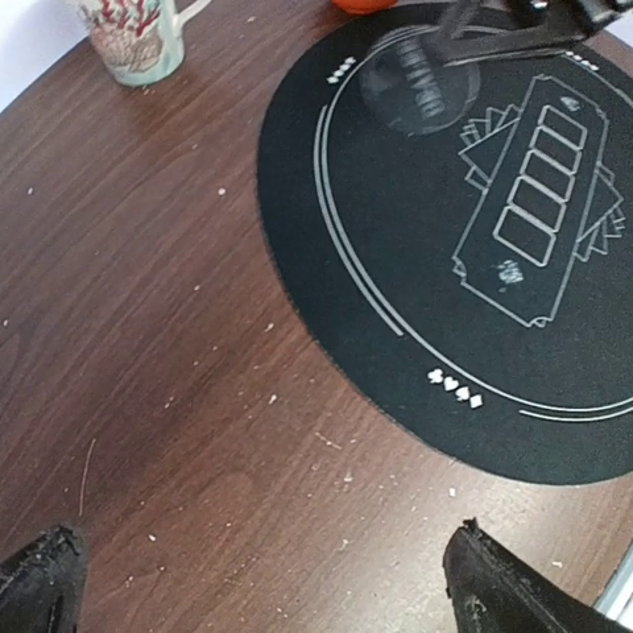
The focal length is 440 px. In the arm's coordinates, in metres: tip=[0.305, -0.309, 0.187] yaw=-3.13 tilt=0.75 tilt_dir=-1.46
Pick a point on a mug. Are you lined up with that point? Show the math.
Mug: pixel (135, 33)
Spot straight below the gripper: (293, 501)
Error right in the picture: about -0.118 m
Error up in the picture: about 0.348 m
Picture right, in the arm's axes = (cos(yaw), sin(yaw)) = (cos(-3.13), sin(-3.13)) = (-1.000, -0.012)
Picture up, in the arm's axes = (-sin(yaw), cos(yaw)) = (0.012, -1.000)
Move = error right * picture right + error up * picture up = -0.118 * (-1.000, -0.012) + 0.348 * (0.012, -1.000) = (0.122, -0.347) m
Goal = tip + move = (0.305, -0.309) + (0.122, -0.347) = (0.427, -0.656) m
Distance to move = sqrt(0.122^2 + (-0.347)^2) = 0.368 m
Lined up (within 0.02 m)? 0.368 >= 0.02, so no
